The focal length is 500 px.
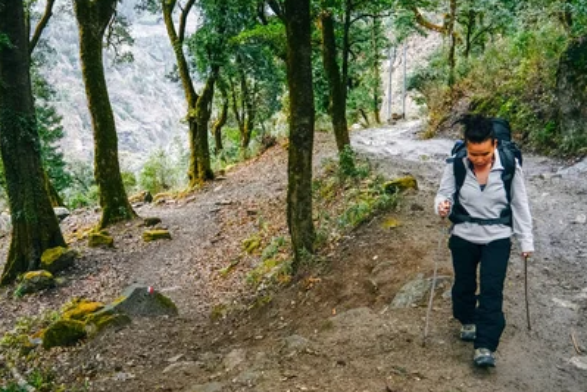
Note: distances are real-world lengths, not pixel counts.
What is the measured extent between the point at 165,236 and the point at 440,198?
875 cm

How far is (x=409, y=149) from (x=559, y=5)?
18.1ft

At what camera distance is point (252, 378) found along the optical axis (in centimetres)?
453

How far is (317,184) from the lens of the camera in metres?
11.6

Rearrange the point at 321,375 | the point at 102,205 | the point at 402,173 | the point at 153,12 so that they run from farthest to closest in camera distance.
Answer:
the point at 153,12 > the point at 102,205 > the point at 402,173 > the point at 321,375

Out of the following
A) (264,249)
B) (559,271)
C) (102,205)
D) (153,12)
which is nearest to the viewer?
(559,271)

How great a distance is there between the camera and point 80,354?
6.03 metres

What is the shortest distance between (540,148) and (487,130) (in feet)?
32.4

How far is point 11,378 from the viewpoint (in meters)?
5.78

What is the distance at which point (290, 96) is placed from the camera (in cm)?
677

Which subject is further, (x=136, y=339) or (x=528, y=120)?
(x=528, y=120)

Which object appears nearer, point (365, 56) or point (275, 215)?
point (275, 215)

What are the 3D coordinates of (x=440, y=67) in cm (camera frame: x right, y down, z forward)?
(744, -658, 2568)

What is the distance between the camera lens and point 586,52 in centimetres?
1123

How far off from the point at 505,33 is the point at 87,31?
724 inches

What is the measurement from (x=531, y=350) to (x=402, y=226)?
325cm

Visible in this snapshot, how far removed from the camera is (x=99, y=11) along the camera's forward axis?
1205 centimetres

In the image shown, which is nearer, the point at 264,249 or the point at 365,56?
the point at 264,249

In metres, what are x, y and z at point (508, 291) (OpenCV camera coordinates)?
(2.24, 0.99, 5.44)

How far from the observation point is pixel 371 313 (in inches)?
212

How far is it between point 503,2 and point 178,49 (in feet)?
41.6

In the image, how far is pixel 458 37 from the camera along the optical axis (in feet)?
81.1

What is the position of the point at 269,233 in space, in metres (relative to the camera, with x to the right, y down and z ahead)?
(-0.49, 0.76, 10.10)
